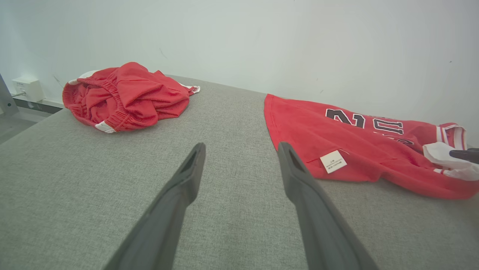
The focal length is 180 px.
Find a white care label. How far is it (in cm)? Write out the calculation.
Location: (333, 161)
Edges: (324, 165), (342, 156)
Span in pixels = √((342 - 324)² + (165 - 156)²) = 20 px
Physical span ≈ 2.5 cm
Distance from the camera = focal length · physical span / span in pixels = 180 · 2.5 / 20 = 22.5 cm
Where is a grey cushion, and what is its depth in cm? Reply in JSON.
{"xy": [84, 176], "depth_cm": 19.8}
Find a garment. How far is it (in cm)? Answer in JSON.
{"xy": [118, 98], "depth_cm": 27.1}
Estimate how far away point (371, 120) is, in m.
0.361
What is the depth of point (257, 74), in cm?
62.8
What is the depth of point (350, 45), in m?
0.556
